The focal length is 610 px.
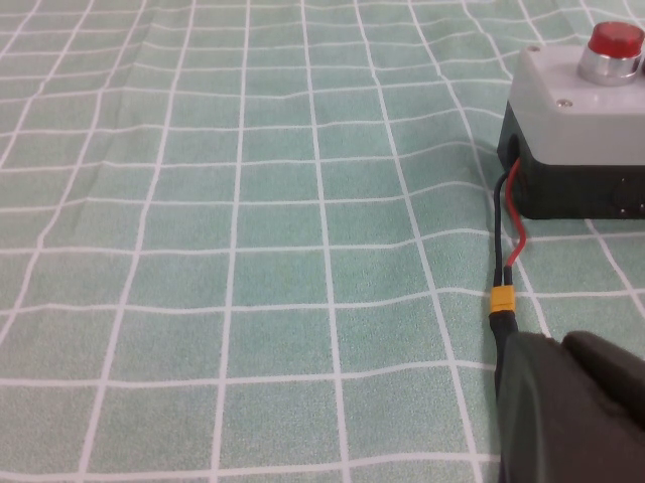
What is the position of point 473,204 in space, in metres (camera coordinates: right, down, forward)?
(0.081, -0.023, 0.335)

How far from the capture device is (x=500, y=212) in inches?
12.70

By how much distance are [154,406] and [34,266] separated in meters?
0.123

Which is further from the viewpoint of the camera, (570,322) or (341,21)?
(341,21)

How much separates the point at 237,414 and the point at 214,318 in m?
0.055

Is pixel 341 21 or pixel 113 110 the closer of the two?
pixel 113 110

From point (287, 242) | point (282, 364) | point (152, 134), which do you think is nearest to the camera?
point (282, 364)

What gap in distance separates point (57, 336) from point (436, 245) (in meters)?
0.189

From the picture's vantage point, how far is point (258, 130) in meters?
0.413

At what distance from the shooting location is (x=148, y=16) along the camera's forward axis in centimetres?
56.1

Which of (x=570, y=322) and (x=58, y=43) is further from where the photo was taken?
(x=58, y=43)

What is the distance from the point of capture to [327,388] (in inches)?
10.06

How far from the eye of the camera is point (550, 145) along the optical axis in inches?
11.50

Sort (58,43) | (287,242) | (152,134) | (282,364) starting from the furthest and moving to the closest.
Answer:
1. (58,43)
2. (152,134)
3. (287,242)
4. (282,364)

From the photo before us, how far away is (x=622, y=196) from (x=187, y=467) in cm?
23.8

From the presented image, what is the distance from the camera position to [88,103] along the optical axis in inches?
17.85

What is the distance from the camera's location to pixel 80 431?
25.1cm

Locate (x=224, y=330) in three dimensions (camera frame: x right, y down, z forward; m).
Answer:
(-0.047, 0.039, 0.284)

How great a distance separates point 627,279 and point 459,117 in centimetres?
16.4

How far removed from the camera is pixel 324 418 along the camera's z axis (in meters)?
0.245

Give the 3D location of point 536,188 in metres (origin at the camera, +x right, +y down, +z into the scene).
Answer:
(0.106, -0.030, 0.308)

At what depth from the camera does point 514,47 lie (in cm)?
47.6
